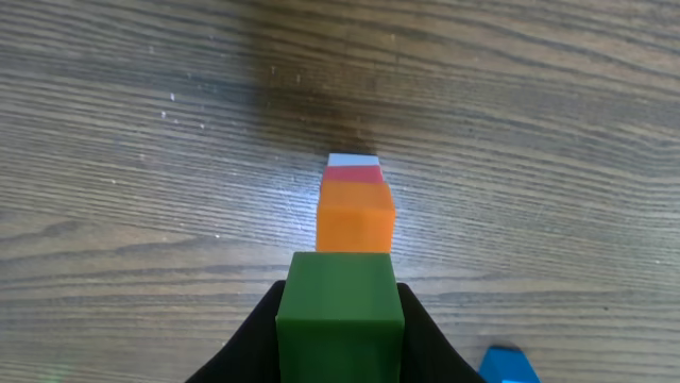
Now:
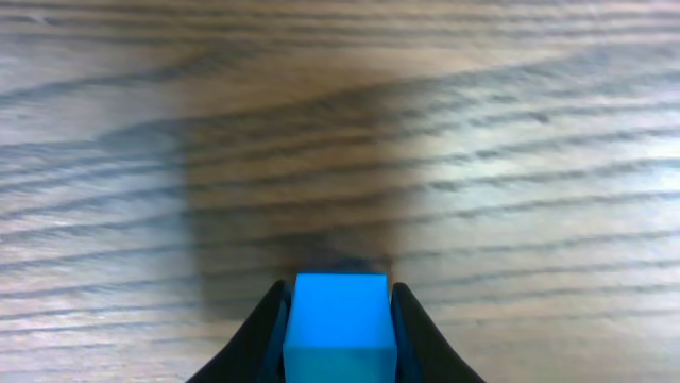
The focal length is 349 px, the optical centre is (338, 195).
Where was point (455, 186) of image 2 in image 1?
[569, 325]
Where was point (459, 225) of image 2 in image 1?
[566, 338]
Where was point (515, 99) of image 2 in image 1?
[599, 300]
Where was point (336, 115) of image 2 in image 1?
[533, 297]
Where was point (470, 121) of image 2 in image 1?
[581, 304]
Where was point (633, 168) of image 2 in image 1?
[639, 328]
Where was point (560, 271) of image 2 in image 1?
[603, 362]
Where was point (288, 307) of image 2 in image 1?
on the gripper
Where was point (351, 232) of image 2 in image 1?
[523, 336]
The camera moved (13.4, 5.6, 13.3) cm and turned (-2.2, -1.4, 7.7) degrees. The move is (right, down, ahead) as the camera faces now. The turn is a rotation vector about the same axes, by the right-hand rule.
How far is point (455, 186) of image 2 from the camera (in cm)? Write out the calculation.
In image 1: (569, 325)
Lens distortion: small
Without the rotation = (569, 325) rotated by (2.2, 1.4, -7.7) degrees = (593, 279)
Parallax in x = 593 - 455 = 138 px
Pixels from centre = 593 - 338 = 255 px
Depth = (focal length * move right - pixels from centre * move ahead) / parallax = (349 * 13.4 - 255 * 13.3) / 138 = (4676.6 - 3391.5) / 138 = 1285.1 / 138 = 9.3 cm
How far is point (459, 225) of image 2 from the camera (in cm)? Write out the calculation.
In image 1: (566, 338)
Lens distortion: small
Without the rotation = (566, 338) rotated by (2.2, 1.4, -7.7) degrees = (592, 293)
Parallax in x = 592 - 459 = 133 px
Pixels from centre = 592 - 338 = 254 px
Depth = (focal length * move right - pixels from centre * move ahead) / parallax = (349 * 13.4 - 254 * 13.3) / 133 = (4676.6 - 3378.2) / 133 = 1298.4 / 133 = 9.8 cm
